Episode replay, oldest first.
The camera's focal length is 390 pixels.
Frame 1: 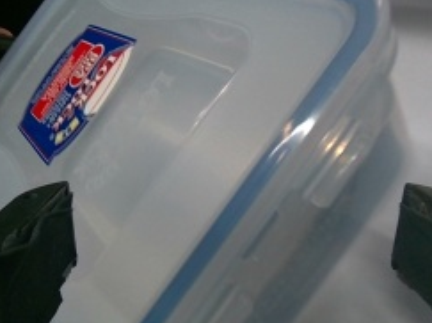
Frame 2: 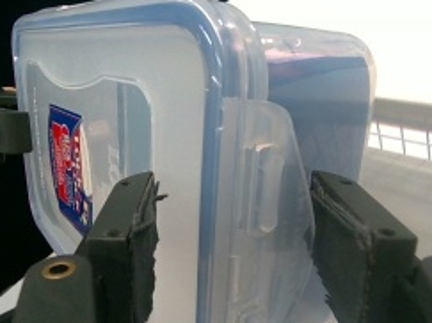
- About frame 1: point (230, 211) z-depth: 8 centimetres
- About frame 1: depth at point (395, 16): 16 centimetres
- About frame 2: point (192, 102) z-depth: 9 centimetres
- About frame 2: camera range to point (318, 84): 10 centimetres
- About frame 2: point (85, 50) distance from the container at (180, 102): 8 centimetres
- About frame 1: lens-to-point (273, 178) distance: 8 centimetres
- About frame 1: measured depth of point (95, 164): 12 centimetres
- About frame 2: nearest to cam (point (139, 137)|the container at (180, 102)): the container at (180, 102)
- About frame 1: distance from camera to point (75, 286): 9 centimetres
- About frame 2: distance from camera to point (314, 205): 9 centimetres
